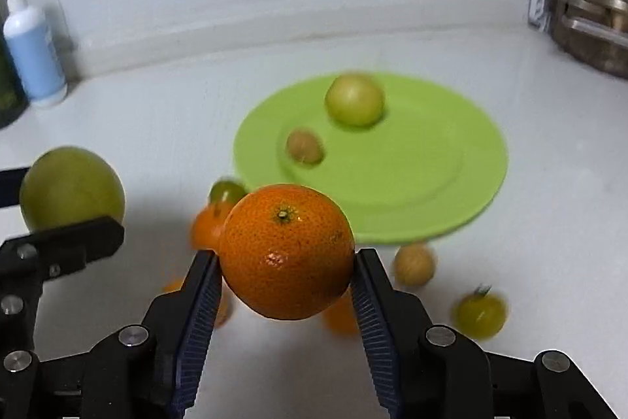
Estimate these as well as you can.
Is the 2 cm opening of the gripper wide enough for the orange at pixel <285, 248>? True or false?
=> false
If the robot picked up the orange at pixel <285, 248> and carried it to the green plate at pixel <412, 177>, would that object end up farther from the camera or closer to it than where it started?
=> farther
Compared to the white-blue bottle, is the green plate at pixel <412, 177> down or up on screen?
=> down
